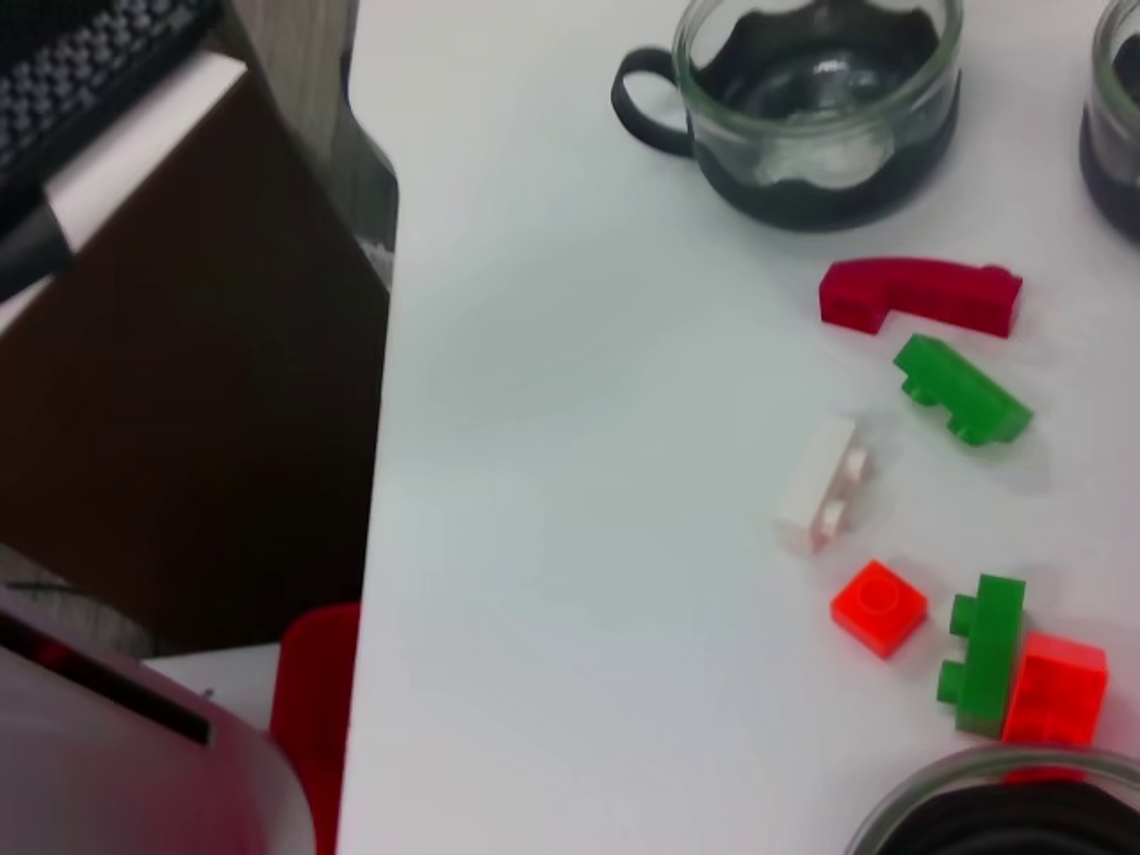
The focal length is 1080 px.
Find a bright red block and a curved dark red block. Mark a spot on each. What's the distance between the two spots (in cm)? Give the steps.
Bright red block: at (880, 610), depth ≈ 24.6 cm
Curved dark red block: at (975, 298), depth ≈ 27.7 cm
Gap in the image plane ≈ 8.1 cm
Depth gap = 27.7 - 24.6 = 3.1 cm
Total distance = √(gap in the image plane² + depth gap²) = √(8.1² + 3.1²) = 8.7 cm
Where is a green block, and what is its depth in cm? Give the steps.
Location: (987, 414)
Edge pixels: (901, 350), (1013, 438)
Apparent span = √((1013 - 901)² + (438 - 350)²) = 142 px
Physical span ≈ 3.4 cm
Distance from the camera = focal length · physical span / apparent span = 1080 · 3.4 / 142 = 25.9 cm
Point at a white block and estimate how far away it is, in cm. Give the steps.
Location: (832, 467)
Edge pixels: (794, 548), (856, 426)
Apparent span = √((856 - 794)² + (548 - 426)²) = 137 px
Physical span ≈ 3.4 cm
Distance from the camera = focal length · physical span / apparent span = 1080 · 3.4 / 137 = 26.8 cm
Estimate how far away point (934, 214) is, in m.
0.310
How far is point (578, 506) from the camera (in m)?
0.292
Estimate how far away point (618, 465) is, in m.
0.295
